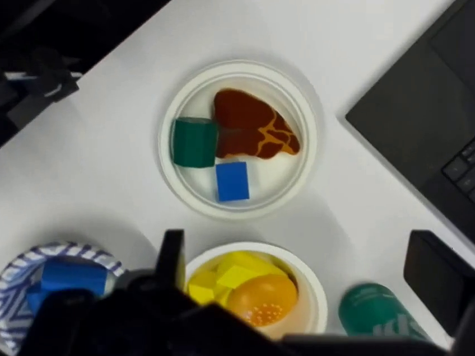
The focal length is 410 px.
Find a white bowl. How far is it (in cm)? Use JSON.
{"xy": [277, 173], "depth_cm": 41.9}
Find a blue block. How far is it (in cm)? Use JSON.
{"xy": [232, 179], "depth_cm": 40.4}
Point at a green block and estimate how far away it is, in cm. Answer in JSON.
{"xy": [195, 137], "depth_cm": 38.0}
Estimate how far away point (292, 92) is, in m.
0.395
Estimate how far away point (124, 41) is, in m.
0.375
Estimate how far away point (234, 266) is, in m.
0.388
